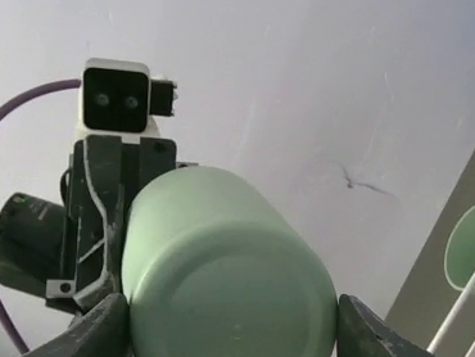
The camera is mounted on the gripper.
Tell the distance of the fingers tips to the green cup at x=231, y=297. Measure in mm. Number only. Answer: 15
